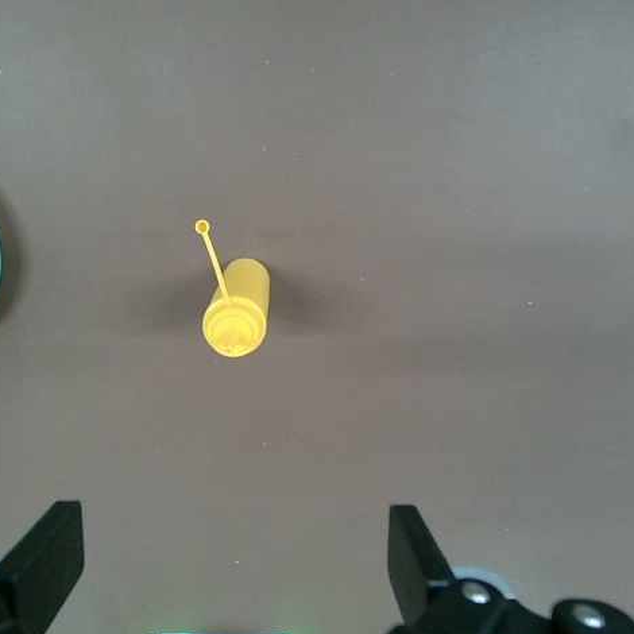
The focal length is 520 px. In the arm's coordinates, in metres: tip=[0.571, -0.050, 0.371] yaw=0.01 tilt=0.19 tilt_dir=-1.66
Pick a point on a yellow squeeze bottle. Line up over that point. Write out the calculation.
Yellow squeeze bottle: at (236, 313)
Going straight down, the gripper lands at: (262, 312)
Error right in the picture ≈ -0.017 m
Error up in the picture ≈ 0.004 m
Picture right, in the arm's axes = (cos(yaw), sin(yaw)) = (cos(0.01), sin(0.01)) = (1.000, 0.010)
Picture up, in the arm's axes = (-sin(yaw), cos(yaw)) = (-0.010, 1.000)
Move = error right × picture right + error up × picture up = -0.017 × (1.000, 0.010) + 0.004 × (-0.010, 1.000) = (-0.017, 0.004) m
Target = tip + move = (0.571, -0.050) + (-0.017, 0.004) = (0.554, -0.046) m
Distance to move = √((-0.017)² + 0.004²) = 0.017 m
Lined up before the move (within 0.02 m)? 0.017 < 0.02, so yes
